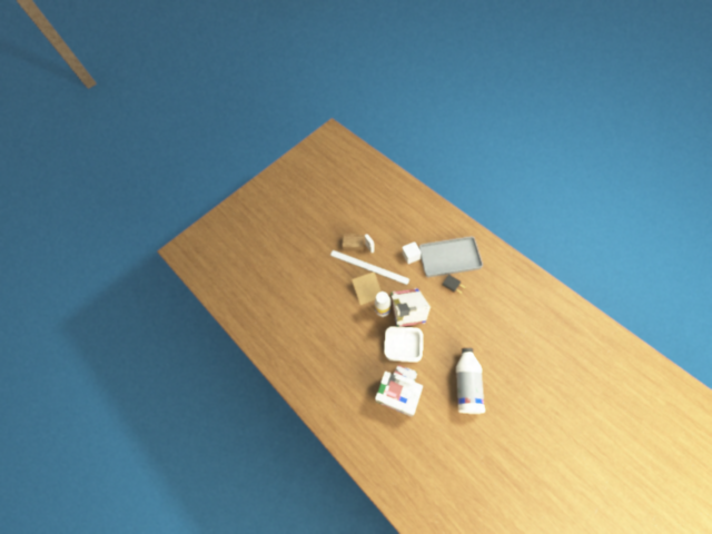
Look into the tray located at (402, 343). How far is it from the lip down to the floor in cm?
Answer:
About 2.2 cm
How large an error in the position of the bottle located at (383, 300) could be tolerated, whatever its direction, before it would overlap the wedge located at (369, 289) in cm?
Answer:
About 1.4 cm
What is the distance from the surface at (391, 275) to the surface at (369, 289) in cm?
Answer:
About 8.0 cm
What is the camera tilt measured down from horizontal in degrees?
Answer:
About 64°
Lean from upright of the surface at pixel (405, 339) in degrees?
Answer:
About 90°
